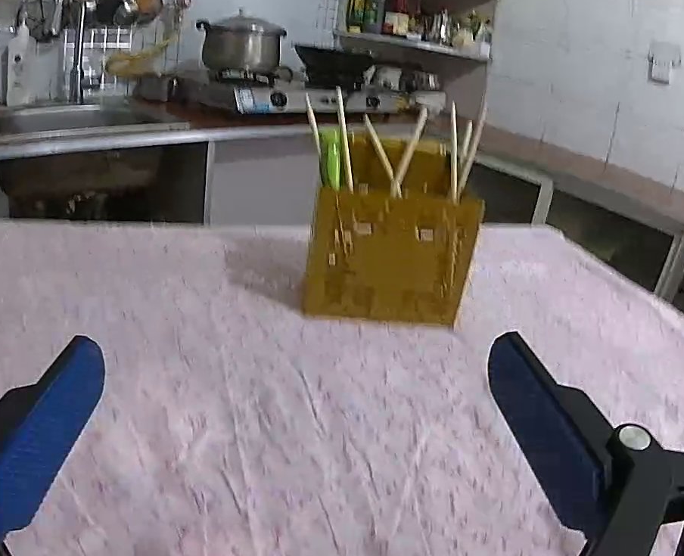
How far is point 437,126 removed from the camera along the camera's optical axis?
179.2 centimetres

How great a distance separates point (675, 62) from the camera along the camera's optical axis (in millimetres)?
1398

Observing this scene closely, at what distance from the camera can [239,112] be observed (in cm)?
117.0

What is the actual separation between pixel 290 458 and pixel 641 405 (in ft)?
1.07

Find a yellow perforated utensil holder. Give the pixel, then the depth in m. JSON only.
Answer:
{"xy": [390, 255], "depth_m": 0.423}

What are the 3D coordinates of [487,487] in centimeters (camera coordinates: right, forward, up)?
(10.0, 28.5, -14.4)

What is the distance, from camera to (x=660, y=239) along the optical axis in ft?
3.98

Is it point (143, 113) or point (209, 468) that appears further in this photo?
point (143, 113)

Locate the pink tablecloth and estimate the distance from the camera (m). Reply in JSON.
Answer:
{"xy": [181, 371], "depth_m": 0.339}

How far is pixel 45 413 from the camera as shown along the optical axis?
0.249 ft

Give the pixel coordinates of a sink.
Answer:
(67,121)

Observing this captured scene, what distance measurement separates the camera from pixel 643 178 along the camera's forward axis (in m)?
1.61

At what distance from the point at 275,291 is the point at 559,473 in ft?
1.35

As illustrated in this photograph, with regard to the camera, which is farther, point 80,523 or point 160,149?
point 160,149

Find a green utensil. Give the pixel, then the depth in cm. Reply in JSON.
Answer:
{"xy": [332, 166], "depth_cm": 44.0}

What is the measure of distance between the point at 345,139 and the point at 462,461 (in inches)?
12.05

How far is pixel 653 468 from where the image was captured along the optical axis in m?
0.06

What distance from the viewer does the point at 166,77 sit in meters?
1.35

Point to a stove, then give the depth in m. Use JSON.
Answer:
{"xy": [293, 100], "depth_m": 1.293}

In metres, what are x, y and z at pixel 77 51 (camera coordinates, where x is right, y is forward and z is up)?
(-0.769, 1.086, 0.647)

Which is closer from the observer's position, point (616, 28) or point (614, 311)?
point (614, 311)

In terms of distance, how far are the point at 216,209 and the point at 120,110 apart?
0.41 metres
